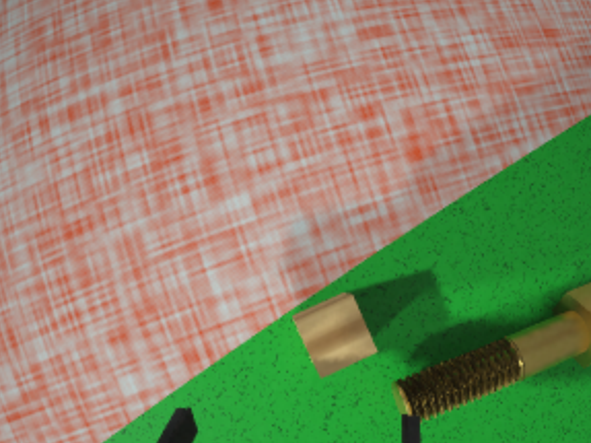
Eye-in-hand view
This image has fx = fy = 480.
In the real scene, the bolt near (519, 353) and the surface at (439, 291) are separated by 4.2 centimetres, point to point.
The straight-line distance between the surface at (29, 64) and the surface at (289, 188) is 13.6 centimetres.
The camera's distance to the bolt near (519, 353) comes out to 16.5 centimetres.
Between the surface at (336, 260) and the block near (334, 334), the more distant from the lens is the surface at (336, 260).
